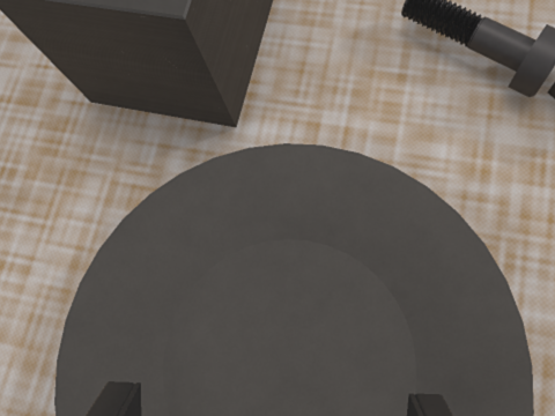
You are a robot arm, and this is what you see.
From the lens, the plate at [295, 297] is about 22.6 cm away.
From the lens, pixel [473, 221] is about 23.0 cm away.
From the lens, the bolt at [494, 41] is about 23.1 cm away.
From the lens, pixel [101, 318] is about 22.4 cm away.
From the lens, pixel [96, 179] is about 26.1 cm away.
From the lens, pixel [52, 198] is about 26.1 cm away.
